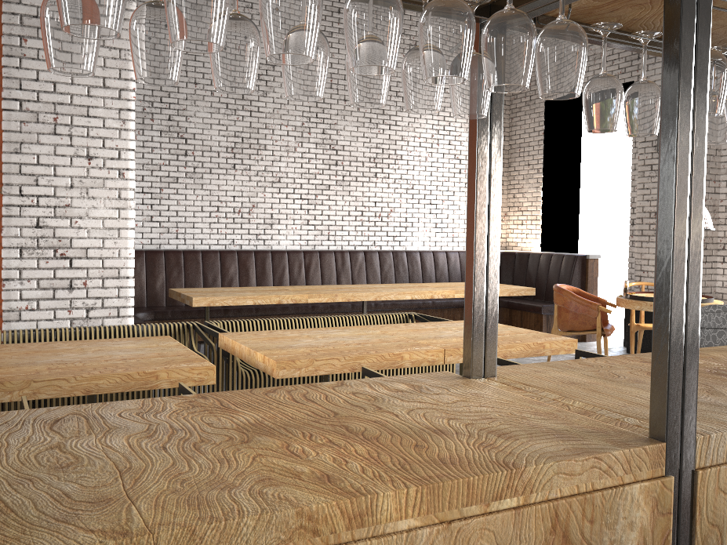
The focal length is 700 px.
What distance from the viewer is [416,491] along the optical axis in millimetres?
1022

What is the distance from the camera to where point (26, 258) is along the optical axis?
14.9 feet

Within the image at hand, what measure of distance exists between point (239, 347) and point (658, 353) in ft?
9.70

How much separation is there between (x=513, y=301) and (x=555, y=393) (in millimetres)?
7847

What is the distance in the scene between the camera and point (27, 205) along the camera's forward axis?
4523 mm

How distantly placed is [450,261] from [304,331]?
223 inches

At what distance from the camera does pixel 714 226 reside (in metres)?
7.75

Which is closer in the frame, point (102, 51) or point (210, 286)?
point (102, 51)

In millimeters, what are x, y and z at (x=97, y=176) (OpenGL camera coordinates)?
(-1820, 655, -4708)

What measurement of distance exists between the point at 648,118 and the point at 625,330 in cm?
761

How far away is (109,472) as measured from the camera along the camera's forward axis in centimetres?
105

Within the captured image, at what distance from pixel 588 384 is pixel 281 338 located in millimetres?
2635

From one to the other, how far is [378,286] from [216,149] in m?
2.71

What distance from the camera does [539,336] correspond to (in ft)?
14.7

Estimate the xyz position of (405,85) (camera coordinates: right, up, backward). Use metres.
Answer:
(0.09, 0.41, -1.51)

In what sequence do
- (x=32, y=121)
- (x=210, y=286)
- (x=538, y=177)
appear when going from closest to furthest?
(x=32, y=121), (x=210, y=286), (x=538, y=177)

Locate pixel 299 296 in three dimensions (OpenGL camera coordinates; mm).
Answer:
(-643, -234, -6943)

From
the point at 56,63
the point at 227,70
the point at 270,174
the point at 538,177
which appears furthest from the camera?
the point at 538,177

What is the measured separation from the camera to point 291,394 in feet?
5.16

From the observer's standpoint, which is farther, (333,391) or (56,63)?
(333,391)

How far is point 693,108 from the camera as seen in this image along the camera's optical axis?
1.26m

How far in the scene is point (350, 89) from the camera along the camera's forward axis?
145 cm

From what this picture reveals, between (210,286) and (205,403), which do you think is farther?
(210,286)
